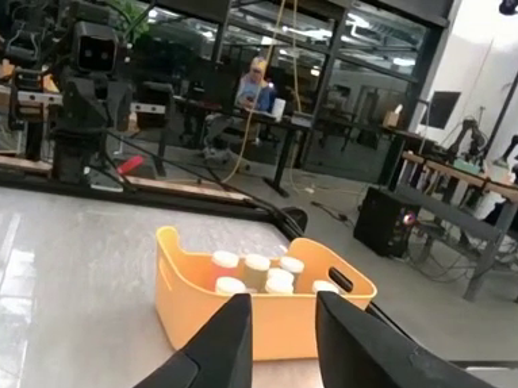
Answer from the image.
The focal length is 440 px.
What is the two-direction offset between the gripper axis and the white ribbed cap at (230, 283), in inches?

left: 1.1 in, down: 4.5 in

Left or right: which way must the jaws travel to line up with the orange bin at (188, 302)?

left

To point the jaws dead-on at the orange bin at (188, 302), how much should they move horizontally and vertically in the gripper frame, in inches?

left: 2.3 in, down: 4.3 in

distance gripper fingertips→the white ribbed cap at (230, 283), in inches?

11.0 in

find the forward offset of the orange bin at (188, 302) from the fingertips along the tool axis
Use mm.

210 mm

